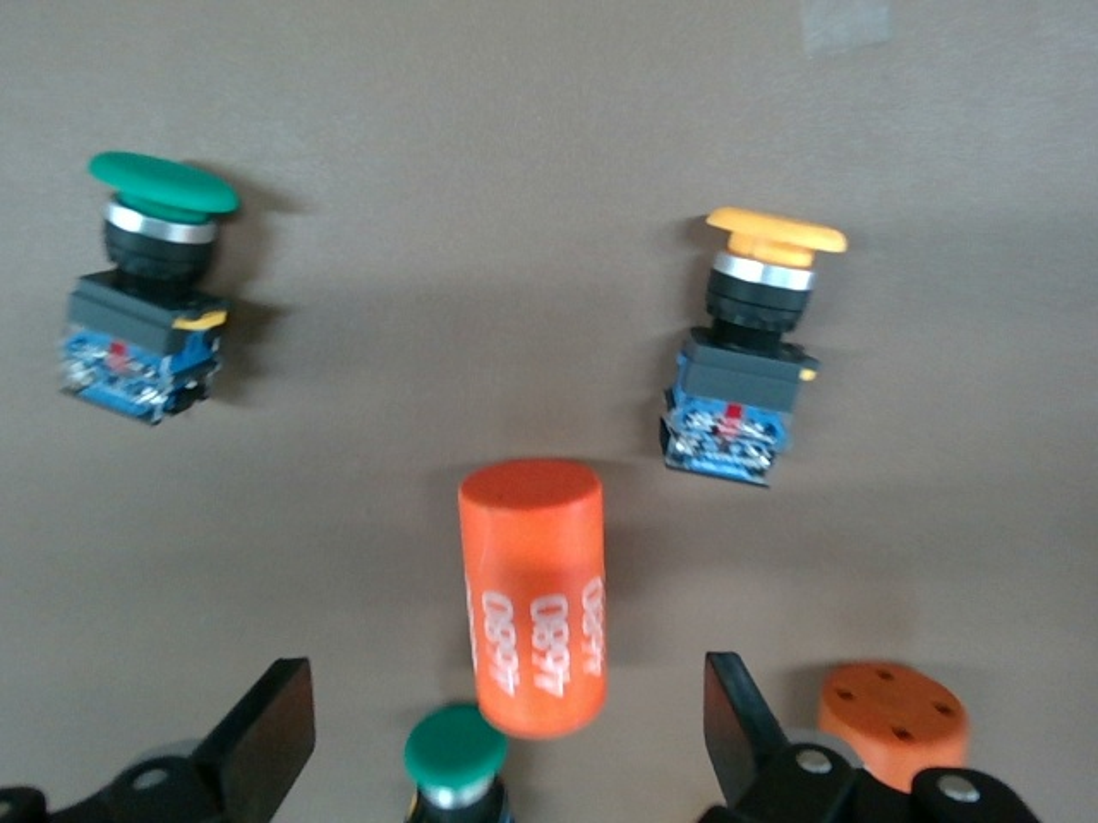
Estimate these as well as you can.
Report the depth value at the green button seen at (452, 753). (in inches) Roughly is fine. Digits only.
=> 10
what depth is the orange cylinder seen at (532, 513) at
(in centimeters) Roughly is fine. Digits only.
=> 20
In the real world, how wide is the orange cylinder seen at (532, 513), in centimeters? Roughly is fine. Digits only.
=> 4
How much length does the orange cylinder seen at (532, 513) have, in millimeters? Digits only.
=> 90
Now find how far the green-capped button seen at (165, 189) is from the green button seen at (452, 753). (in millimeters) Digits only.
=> 213
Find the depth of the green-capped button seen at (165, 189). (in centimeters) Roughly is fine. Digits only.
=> 19
